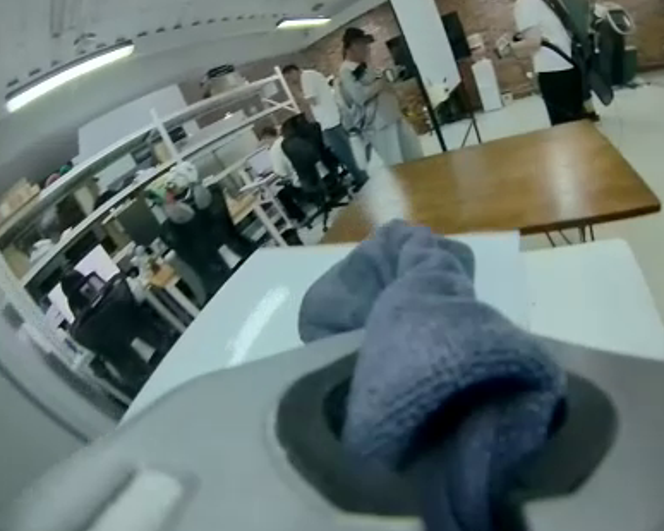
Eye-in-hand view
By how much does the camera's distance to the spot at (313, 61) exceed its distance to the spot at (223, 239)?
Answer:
2.58 m
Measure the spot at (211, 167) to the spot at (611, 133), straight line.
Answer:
5.34 m
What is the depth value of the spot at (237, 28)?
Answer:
2.84 m
